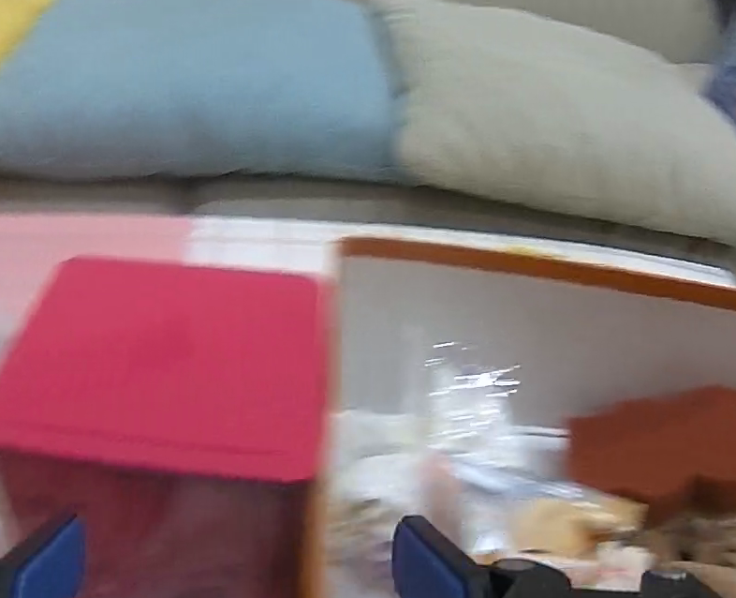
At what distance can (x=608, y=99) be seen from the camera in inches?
25.78

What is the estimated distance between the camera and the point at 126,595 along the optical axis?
24.7 cm

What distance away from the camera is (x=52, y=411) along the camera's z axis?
0.211 m

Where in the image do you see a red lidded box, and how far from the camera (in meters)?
[159, 405], 0.221 meters

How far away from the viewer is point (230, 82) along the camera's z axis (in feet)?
1.966

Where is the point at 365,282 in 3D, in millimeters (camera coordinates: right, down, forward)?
(-1, -8, 336)

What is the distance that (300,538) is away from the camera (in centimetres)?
22.2

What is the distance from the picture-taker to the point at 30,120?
0.562m

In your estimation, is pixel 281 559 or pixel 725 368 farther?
pixel 725 368

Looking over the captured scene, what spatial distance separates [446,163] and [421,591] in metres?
0.508

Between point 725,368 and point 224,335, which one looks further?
point 725,368

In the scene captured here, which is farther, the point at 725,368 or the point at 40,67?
the point at 40,67

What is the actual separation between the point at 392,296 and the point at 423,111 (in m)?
0.320

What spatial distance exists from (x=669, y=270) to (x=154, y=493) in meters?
0.535

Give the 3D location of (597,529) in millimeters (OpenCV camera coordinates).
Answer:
(89, 83, 245)

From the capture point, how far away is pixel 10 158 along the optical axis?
570mm

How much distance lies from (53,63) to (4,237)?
0.210 meters

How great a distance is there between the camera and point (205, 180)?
2.145 feet
